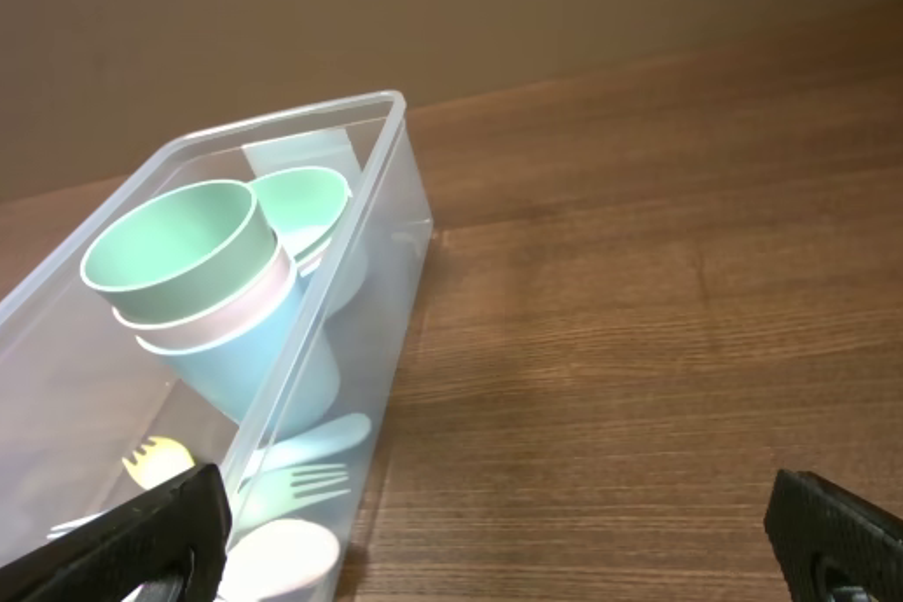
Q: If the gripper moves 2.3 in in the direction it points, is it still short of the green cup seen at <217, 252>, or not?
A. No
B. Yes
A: B
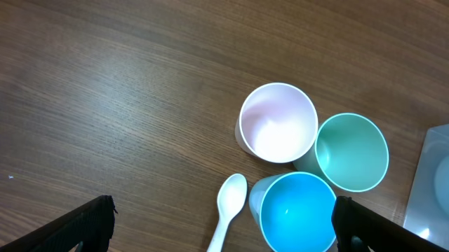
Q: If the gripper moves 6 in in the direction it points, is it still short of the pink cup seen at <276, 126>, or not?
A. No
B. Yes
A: B
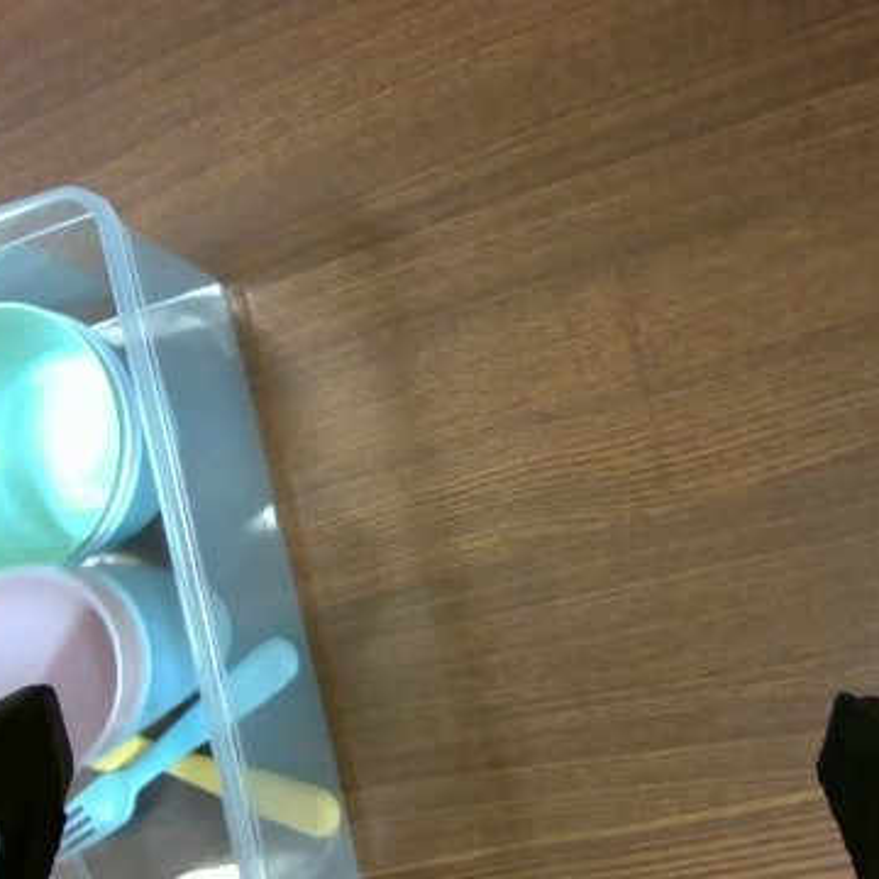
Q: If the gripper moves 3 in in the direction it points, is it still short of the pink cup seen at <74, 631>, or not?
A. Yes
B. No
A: A
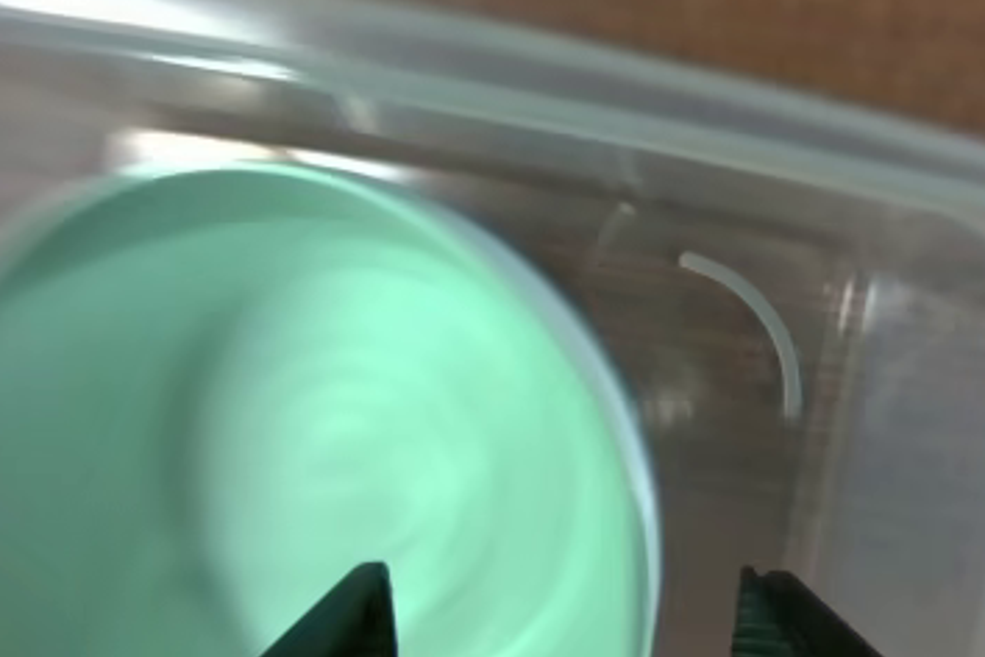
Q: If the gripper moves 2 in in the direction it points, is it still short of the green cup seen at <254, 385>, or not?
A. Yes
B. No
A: A
